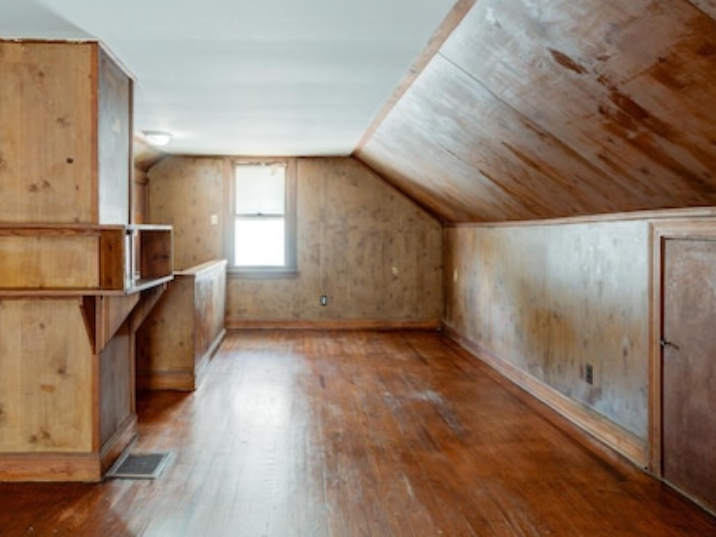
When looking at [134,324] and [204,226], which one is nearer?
[134,324]

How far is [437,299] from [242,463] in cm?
474

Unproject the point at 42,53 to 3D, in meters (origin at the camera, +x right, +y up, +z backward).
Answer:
(-1.65, 1.13, -2.86)

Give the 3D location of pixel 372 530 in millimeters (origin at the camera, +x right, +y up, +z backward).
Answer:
(55, -1140, -2605)

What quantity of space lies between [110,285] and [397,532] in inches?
71.5

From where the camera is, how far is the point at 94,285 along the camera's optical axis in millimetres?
2945

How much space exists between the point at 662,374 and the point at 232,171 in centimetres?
555

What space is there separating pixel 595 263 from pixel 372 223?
155 inches

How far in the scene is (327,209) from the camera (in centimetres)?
749

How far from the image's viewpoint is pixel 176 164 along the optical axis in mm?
7292

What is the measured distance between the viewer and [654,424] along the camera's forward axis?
3301 mm

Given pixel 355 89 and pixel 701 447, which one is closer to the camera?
pixel 701 447

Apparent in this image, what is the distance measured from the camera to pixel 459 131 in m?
3.90

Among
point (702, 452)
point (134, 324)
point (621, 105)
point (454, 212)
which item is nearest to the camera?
point (621, 105)

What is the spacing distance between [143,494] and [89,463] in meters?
0.37

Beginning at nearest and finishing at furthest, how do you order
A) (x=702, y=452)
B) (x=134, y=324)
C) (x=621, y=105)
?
1. (x=621, y=105)
2. (x=702, y=452)
3. (x=134, y=324)

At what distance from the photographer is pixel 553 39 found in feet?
7.59

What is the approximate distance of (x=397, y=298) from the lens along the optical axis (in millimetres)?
7610

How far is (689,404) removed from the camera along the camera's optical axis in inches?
120

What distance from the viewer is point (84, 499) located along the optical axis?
2.79 metres

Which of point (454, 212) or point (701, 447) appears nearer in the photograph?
point (701, 447)

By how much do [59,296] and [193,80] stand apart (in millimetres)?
1654

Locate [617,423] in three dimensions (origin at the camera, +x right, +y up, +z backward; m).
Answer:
(1.54, -0.92, -3.67)
